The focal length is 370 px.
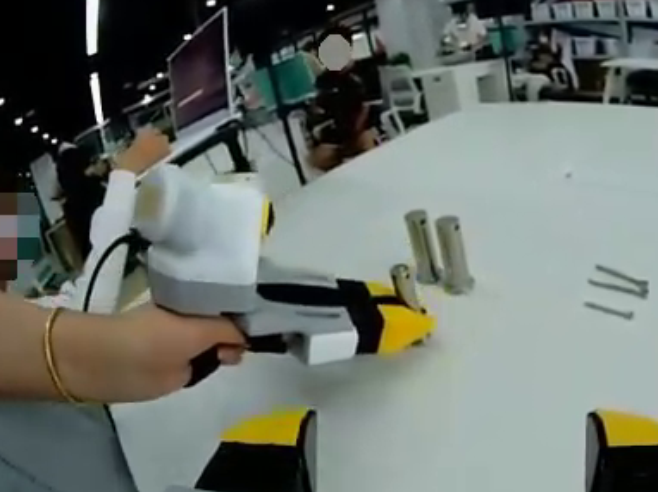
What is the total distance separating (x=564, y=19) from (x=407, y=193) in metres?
5.29

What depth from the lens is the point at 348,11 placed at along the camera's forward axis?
508.8cm

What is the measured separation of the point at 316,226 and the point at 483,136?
42.4 cm

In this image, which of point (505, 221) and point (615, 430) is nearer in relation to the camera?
point (615, 430)

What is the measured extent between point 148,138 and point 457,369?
645 millimetres

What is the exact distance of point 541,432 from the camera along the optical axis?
158 millimetres

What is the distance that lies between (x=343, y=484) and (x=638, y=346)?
0.686ft

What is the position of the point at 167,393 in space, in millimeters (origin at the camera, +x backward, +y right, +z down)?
(-197, -104, 86)

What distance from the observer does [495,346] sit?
0.23 meters

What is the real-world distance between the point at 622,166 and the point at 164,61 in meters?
5.88

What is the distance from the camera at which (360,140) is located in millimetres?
2294

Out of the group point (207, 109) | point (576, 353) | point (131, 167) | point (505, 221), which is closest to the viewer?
point (576, 353)

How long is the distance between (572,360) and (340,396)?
161 mm

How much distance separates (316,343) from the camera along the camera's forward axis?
0.20 m

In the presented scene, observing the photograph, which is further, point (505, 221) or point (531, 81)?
point (531, 81)

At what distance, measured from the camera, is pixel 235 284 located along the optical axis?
18.1cm

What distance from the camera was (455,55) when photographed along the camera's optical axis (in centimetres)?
418.8

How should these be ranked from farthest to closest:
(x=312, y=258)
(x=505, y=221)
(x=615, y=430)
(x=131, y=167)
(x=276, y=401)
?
1. (x=131, y=167)
2. (x=312, y=258)
3. (x=505, y=221)
4. (x=276, y=401)
5. (x=615, y=430)

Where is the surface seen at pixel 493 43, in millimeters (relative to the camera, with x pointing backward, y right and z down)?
(-3370, 1696, -2329)

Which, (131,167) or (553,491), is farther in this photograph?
(131,167)

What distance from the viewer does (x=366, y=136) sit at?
2300mm

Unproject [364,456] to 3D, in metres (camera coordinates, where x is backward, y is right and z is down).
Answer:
(-0.192, 0.014, 0.125)

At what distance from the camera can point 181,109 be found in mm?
877
